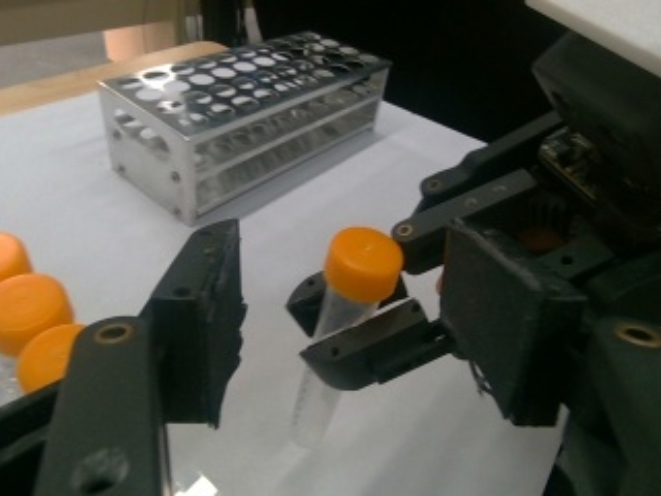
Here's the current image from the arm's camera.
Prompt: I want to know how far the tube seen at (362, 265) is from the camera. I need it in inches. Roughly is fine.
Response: ~5 inches

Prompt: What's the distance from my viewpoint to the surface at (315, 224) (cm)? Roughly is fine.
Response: ~35 centimetres

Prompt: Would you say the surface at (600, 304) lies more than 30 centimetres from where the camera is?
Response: no

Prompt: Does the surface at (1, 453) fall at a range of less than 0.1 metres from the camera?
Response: yes

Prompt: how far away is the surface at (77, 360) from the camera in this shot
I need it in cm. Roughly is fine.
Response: ~6 centimetres

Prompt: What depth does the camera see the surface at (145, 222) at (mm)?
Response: ~318 millimetres

